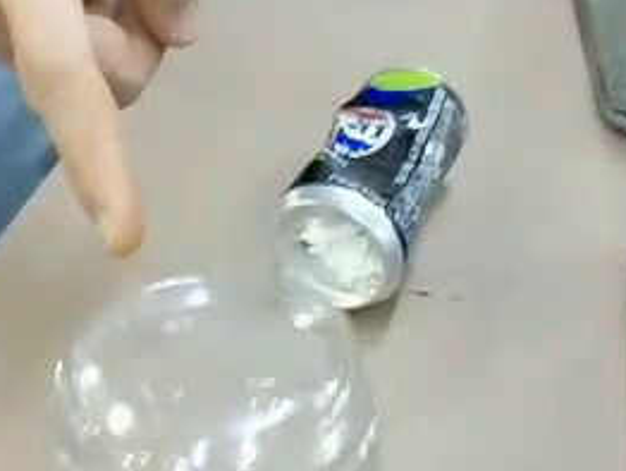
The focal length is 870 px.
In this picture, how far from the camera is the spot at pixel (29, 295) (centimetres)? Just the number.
34.1

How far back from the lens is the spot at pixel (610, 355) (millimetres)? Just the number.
342

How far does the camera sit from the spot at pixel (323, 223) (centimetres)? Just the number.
33.3

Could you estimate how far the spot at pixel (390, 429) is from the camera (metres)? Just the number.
0.306

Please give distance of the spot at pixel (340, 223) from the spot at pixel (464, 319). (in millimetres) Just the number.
70

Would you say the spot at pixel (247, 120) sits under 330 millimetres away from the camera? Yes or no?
No

